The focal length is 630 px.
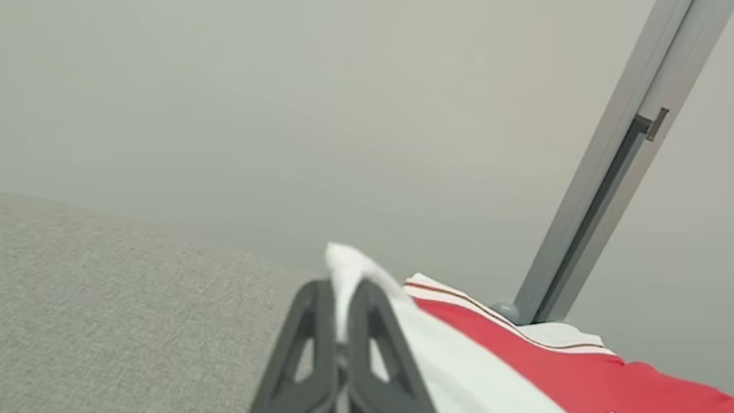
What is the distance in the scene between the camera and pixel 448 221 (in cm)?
72.3

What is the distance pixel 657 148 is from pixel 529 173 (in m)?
0.131

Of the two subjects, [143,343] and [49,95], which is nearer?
[143,343]

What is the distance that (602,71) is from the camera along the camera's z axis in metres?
0.642

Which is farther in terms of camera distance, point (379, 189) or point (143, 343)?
point (379, 189)

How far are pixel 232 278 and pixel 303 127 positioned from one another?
12.95 inches

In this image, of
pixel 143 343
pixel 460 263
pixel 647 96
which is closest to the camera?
pixel 143 343

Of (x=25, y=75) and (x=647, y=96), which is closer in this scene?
(x=647, y=96)

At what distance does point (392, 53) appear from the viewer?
2.194 ft

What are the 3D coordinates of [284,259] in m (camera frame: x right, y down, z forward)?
(-0.102, 0.066, 0.775)

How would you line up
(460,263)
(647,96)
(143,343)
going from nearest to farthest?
(143,343) → (647,96) → (460,263)

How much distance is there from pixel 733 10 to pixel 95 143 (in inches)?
27.70

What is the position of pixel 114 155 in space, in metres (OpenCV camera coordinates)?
(-0.309, -0.062, 0.768)

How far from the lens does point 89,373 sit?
0.939ft

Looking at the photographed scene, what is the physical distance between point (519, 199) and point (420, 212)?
0.111 metres

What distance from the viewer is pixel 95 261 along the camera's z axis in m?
0.389

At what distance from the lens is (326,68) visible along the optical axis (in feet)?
2.252

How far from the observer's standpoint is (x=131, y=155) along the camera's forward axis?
30.06 inches

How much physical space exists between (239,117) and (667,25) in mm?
453

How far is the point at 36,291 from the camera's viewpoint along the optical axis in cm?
33.8

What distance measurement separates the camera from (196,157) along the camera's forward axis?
2.456 ft

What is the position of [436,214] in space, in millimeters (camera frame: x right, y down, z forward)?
(81, 10, 724)

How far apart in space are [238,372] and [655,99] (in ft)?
1.713
